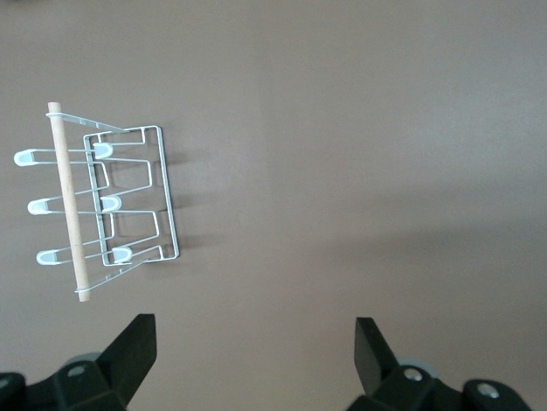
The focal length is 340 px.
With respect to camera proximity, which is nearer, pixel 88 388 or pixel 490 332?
pixel 88 388

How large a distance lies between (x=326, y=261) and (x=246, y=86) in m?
0.321

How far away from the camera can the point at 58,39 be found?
0.572 m

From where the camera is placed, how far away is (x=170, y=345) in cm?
60.3

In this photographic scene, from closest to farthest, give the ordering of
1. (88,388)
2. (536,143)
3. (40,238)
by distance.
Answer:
1. (88,388)
2. (536,143)
3. (40,238)

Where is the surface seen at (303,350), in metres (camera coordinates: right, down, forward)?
(0.053, 0.253, 0.587)

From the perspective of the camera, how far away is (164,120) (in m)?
0.571

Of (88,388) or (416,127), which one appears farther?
(416,127)

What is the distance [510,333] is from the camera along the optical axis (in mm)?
561

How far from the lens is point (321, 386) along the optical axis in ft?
1.938

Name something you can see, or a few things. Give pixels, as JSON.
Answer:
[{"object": "rack", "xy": [100, 199]}]

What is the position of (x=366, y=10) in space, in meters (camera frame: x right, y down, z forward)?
(0.148, -0.311, 0.536)

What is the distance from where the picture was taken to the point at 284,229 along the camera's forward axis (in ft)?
1.878

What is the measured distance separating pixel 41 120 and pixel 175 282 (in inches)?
14.30

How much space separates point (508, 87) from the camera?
0.531m

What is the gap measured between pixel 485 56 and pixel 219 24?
1.403 feet

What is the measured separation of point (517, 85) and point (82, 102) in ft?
2.344

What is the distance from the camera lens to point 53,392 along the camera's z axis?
9.8cm
